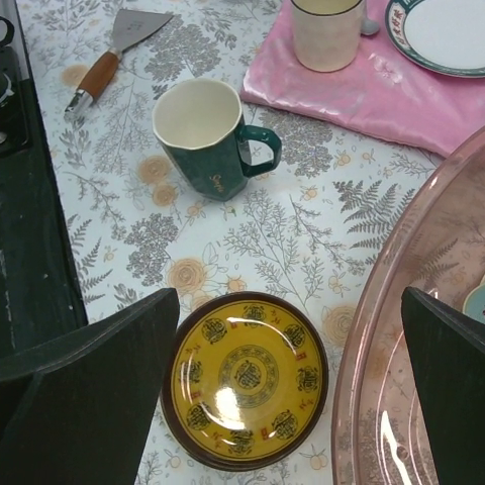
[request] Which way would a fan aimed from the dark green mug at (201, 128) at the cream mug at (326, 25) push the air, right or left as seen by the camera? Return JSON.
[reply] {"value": "right"}
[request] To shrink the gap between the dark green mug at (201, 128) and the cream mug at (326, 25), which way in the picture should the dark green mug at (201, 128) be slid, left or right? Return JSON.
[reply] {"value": "right"}
